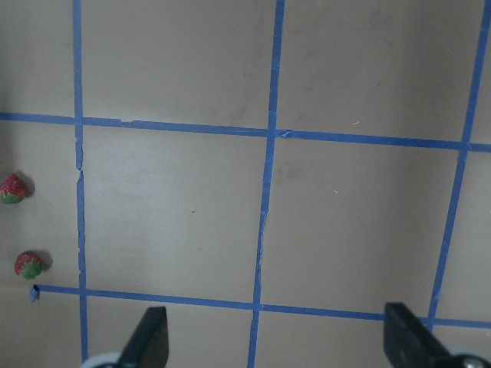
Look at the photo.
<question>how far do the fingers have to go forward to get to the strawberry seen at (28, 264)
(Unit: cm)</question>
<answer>30.0</answer>
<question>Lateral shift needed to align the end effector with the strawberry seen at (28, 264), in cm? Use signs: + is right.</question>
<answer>-30.5</answer>
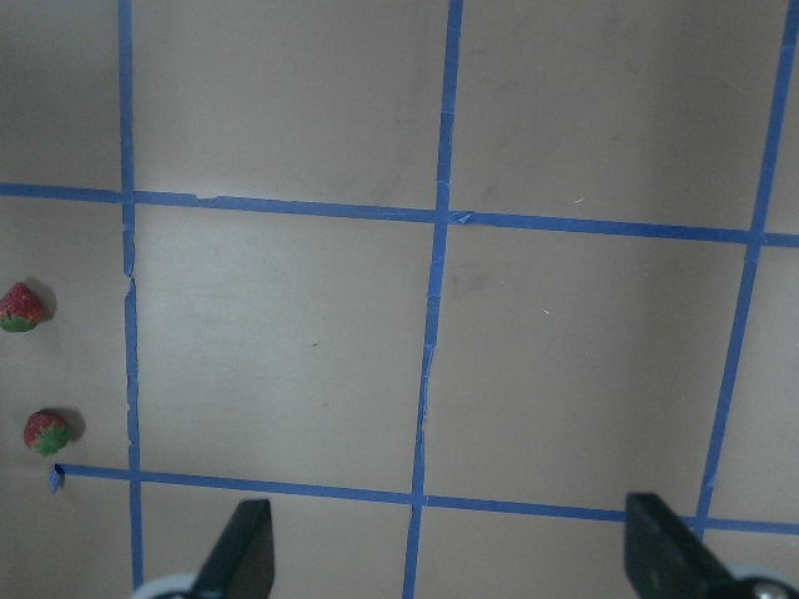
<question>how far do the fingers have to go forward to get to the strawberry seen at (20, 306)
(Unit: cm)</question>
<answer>29.0</answer>
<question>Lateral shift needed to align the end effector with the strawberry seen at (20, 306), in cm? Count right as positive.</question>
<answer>-31.2</answer>
